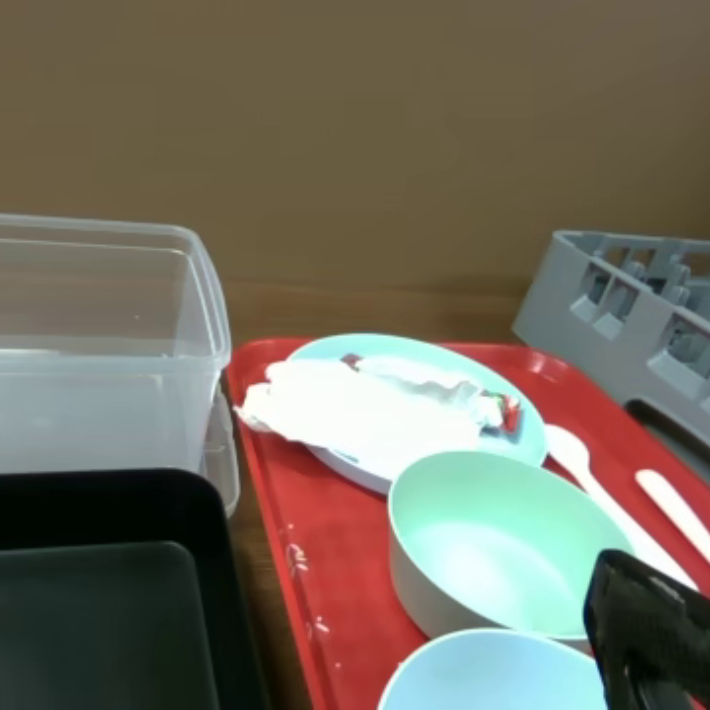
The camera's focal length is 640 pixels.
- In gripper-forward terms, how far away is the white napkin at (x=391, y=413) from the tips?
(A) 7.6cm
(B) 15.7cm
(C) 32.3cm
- (C)
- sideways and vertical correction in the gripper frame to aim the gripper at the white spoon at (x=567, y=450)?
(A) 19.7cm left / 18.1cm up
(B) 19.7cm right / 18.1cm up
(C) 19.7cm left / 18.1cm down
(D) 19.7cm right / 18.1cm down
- (D)
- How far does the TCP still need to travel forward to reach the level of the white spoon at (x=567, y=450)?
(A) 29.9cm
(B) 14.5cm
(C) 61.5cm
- (A)
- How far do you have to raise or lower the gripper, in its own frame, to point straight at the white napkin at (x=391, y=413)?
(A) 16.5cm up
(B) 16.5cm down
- (B)
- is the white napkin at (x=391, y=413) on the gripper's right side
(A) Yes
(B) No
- (A)
